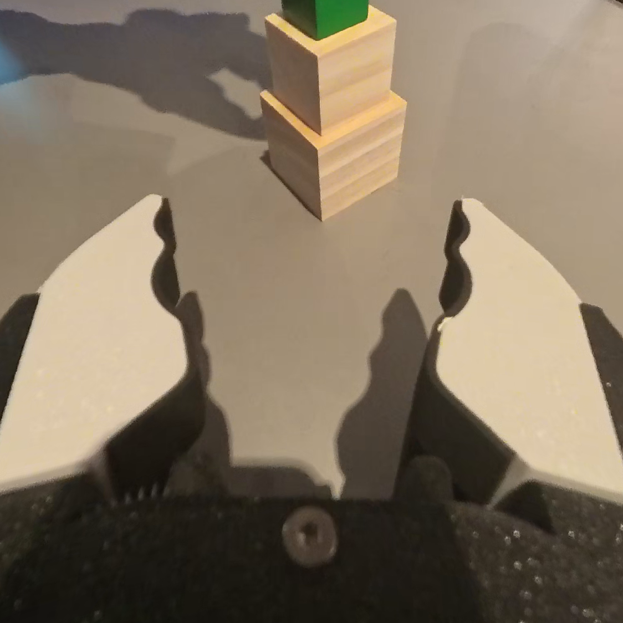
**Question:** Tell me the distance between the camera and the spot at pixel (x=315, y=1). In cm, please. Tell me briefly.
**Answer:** It's about 13.8 cm away.

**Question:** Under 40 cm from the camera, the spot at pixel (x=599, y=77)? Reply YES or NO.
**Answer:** YES.

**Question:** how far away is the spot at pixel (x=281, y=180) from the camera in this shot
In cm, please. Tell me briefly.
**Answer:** It's about 24.0 cm away.

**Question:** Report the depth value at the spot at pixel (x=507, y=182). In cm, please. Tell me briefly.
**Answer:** The camera is 23.0 cm from the spot at pixel (x=507, y=182).

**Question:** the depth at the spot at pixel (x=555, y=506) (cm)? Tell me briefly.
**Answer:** Depth: 6.2 cm.

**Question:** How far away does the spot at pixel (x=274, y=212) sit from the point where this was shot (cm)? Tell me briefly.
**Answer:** It's about 23.0 cm away.

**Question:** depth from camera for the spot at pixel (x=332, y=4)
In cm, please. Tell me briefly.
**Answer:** Maybe 14.3 cm.

